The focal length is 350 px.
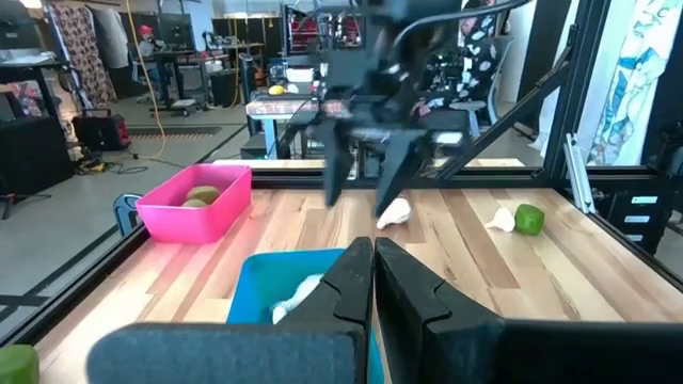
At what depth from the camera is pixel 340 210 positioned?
625 mm

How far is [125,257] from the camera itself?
0.50 meters

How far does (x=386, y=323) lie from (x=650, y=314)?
0.45 meters

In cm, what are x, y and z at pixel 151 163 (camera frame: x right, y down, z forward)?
(-203.4, -32.8, 362.6)

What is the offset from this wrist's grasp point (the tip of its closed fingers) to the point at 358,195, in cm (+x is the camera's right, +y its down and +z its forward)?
(1.8, -1.7, 57.1)

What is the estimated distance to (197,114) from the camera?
17.461 ft

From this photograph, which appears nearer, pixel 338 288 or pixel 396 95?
pixel 338 288

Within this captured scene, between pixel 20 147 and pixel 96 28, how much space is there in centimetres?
223.9

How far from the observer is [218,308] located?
0.40m

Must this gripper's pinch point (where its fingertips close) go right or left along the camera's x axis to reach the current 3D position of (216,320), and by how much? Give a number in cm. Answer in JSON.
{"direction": "left", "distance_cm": 15.4}

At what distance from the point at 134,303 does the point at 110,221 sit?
8.442 feet

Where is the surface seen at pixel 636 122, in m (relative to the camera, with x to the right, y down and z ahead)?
(2.151, -0.534, 2.510)

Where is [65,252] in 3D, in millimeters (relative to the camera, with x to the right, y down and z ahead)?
(-1764, 365, 2167)

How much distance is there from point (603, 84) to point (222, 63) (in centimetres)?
469.2

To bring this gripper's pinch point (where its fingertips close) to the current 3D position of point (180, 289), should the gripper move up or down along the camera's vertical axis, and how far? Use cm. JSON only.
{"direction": "down", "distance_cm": 10.2}

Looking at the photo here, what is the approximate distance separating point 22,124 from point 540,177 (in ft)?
12.78

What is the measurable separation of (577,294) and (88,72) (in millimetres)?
5381

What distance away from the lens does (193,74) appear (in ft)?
17.15

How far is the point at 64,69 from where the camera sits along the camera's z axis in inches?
144.87

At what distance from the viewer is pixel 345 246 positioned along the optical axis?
51.8cm

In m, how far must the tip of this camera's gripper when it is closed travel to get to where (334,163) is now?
0.24

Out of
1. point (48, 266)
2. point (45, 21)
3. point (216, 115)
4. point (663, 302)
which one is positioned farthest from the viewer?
point (216, 115)

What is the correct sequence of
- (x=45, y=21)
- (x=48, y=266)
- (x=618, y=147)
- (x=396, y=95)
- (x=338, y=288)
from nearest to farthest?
(x=338, y=288)
(x=396, y=95)
(x=48, y=266)
(x=618, y=147)
(x=45, y=21)

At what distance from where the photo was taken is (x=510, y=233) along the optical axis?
53.8 centimetres

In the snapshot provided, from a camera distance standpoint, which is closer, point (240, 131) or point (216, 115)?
point (240, 131)

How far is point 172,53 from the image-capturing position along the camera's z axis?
4.63 meters

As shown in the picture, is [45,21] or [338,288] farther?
[45,21]
